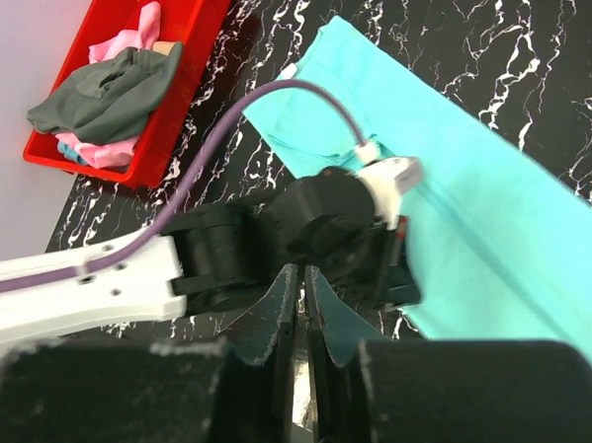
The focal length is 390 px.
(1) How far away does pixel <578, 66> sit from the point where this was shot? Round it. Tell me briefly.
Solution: About 46cm.
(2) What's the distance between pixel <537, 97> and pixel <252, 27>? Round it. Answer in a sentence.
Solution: I get 48cm.
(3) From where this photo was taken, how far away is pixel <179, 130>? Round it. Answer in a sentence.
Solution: Its depth is about 69cm.
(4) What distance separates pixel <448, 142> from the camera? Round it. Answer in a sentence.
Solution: The depth is 49cm.
